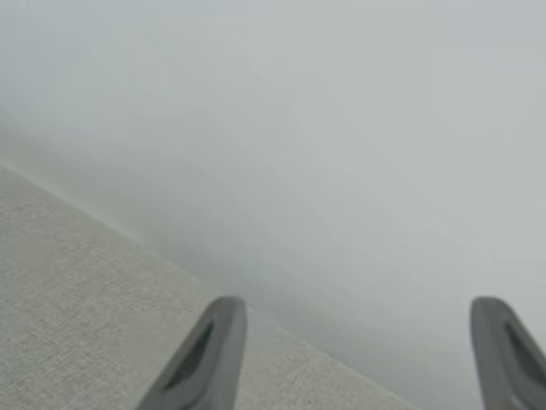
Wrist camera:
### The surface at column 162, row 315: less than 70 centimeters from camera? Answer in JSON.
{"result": true}

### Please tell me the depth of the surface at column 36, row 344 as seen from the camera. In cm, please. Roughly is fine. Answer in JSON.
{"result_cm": 31}

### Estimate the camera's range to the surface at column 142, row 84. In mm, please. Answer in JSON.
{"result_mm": 561}

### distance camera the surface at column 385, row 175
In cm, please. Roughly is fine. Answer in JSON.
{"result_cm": 47}

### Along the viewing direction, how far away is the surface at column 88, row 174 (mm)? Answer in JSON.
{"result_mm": 659}

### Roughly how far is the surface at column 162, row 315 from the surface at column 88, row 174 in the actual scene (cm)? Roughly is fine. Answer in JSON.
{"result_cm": 35}

